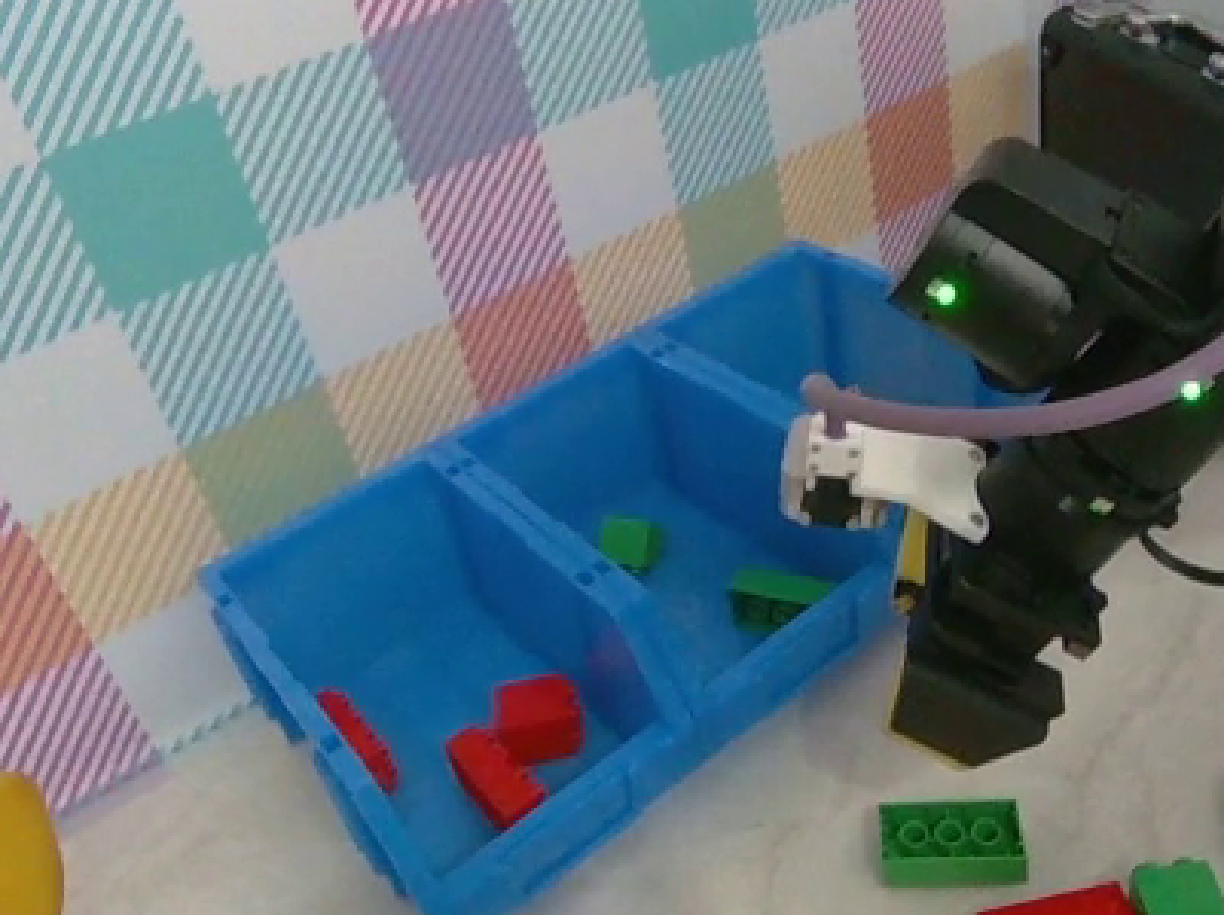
Tell me the actual length of the green brick at x=935, y=840. (in centimeters) Leave out the unit.
6.3
To pick up the green brick at x=935, y=840, how wide is it across? (in centimeters) Leave out the unit.
3.4
If you measured from the camera, would the green brick at x=935, y=840 or the blue plastic three-part bin be closer?
green brick
